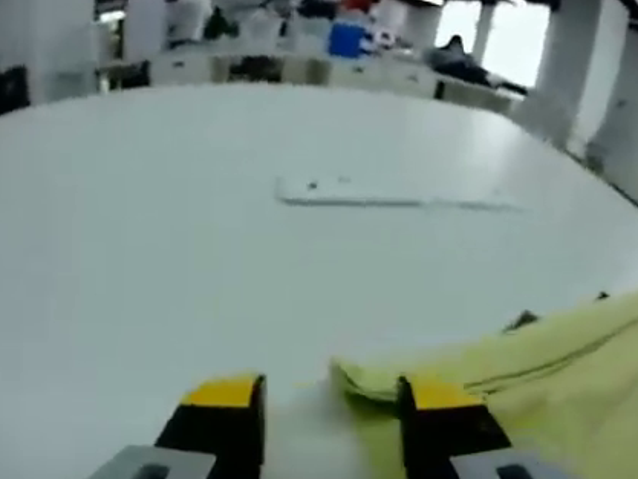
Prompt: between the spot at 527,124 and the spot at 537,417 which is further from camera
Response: spot at 527,124

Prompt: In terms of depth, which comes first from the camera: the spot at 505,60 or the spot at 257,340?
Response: spot at 257,340

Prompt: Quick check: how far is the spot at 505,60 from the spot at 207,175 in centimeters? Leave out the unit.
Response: 564.7

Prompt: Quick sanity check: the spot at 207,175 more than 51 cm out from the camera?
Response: no

